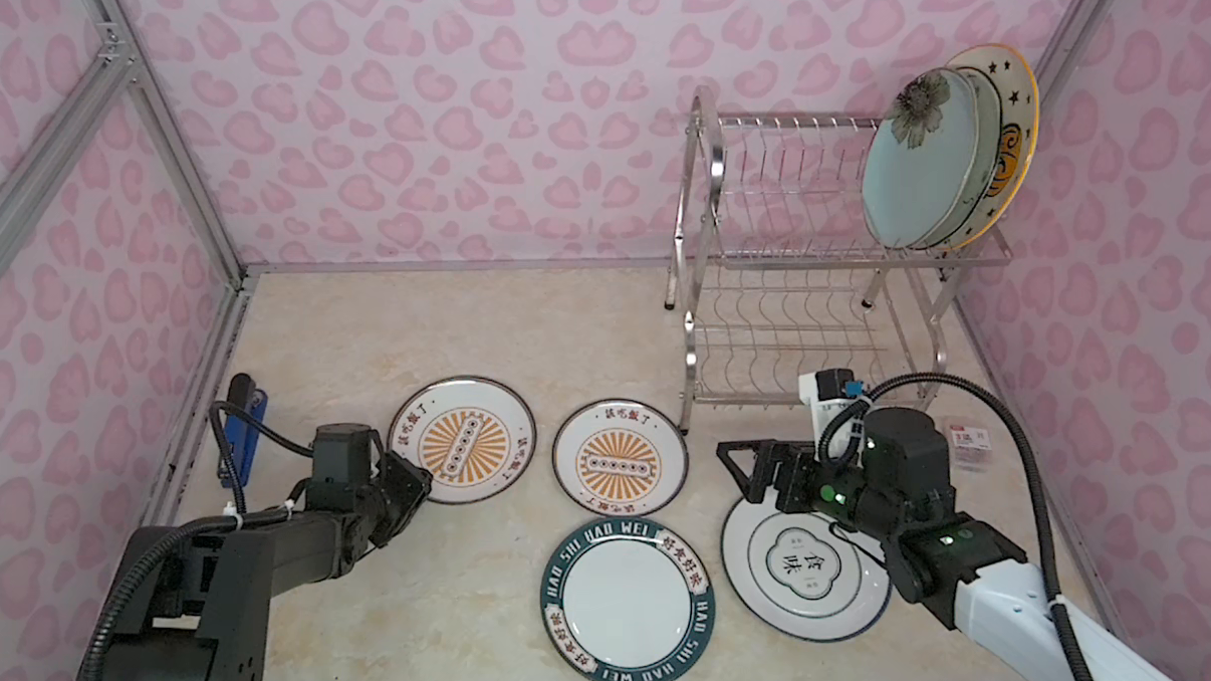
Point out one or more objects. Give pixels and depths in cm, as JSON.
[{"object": "dark green rimmed plate", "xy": [625, 606], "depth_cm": 86.8}, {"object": "small orange sunburst plate", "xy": [624, 457], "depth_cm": 99.8}]
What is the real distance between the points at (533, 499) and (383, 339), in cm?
36.0
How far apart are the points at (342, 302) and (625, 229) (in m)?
0.468
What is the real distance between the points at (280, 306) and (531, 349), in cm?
41.1
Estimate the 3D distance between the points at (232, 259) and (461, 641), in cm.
73.7
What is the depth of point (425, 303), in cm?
120.2
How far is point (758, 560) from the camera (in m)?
0.906
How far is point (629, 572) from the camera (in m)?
0.899
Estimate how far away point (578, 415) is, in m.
1.030
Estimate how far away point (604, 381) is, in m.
1.088
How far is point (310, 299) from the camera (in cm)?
120.3
